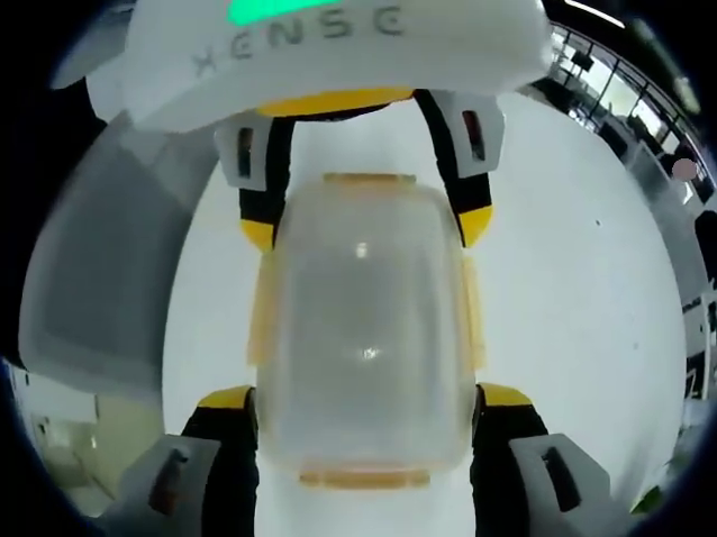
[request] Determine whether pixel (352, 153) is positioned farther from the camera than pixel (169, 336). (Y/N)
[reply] Y.
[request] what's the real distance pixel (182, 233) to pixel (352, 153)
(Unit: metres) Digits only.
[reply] 0.235
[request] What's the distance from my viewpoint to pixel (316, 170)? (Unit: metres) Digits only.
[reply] 0.253
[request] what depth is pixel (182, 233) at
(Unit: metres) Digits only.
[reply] 0.238
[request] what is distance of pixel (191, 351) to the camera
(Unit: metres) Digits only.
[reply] 0.171
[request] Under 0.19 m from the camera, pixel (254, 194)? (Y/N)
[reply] Y.
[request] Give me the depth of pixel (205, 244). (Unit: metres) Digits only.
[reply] 0.216
